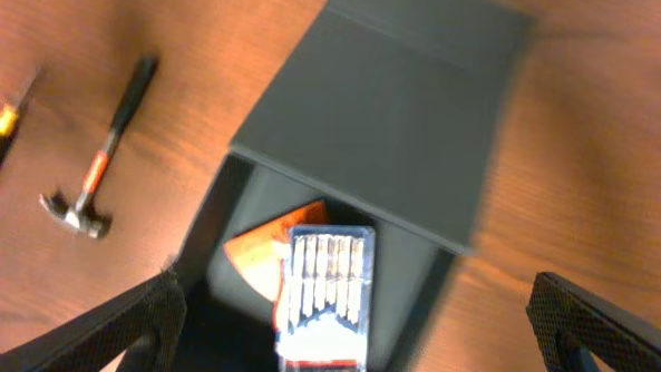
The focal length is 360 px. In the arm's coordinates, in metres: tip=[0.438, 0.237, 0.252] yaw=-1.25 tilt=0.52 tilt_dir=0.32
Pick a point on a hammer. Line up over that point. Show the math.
Hammer: at (78, 216)
Going straight down, the gripper lands at: (353, 232)
Offset right in the picture ≈ -0.261 m
Offset up in the picture ≈ 0.010 m
Picture right, in the arm's axes = (cos(yaw), sin(yaw)) = (cos(-1.25), sin(-1.25)) = (0.315, -0.949)
Picture up, in the arm's axes = (-sin(yaw), cos(yaw)) = (0.949, 0.315)
Move = offset right × picture right + offset up × picture up = -0.261 × (0.315, -0.949) + 0.010 × (0.949, 0.315) = (-0.073, 0.251) m
Goal = tip + move = (0.438, 0.237) + (-0.073, 0.251) = (0.365, 0.488) m
Distance to move = √((-0.073)² + 0.251²) = 0.261 m
Lined up before the move (within 0.02 m)? 0.261 ≥ 0.02, so no
